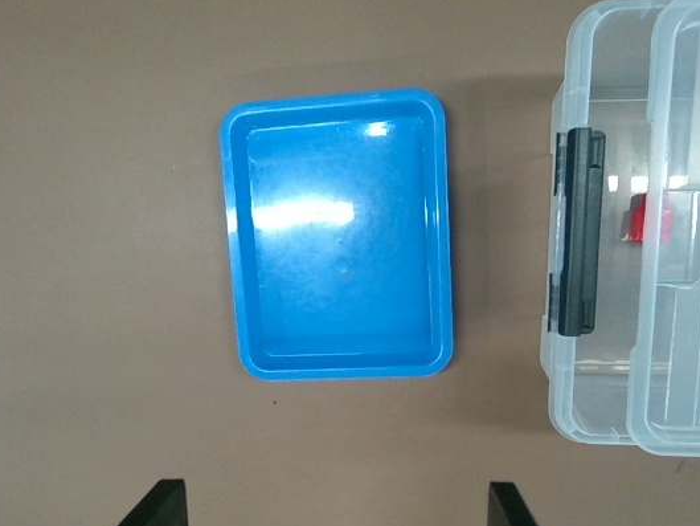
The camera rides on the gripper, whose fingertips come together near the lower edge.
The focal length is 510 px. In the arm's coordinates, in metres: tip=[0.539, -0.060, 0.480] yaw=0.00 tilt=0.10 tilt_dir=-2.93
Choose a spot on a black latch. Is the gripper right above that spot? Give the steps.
Black latch: at (581, 147)
Going straight down, the gripper lands at: (398, 325)
Gap right in the picture ≈ 0.164 m
Gap up in the picture ≈ 0.173 m
Picture right, in the arm's axes = (cos(yaw), sin(yaw)) = (cos(0.00), sin(0.00)) = (1.000, 0.000)
Picture up, in the arm's axes = (-sin(yaw), cos(yaw)) = (0.000, 1.000)
Move = gap right × picture right + gap up × picture up = 0.164 × (1.000, 0.000) + 0.173 × (0.000, 1.000) = (0.164, 0.173) m
Target = tip + move = (0.539, -0.060) + (0.164, 0.173) = (0.703, 0.113) m
Length of the move = √(0.164² + 0.173²) = 0.238 m
Lined up (within 0.02 m)? 0.238 ≥ 0.02, so no
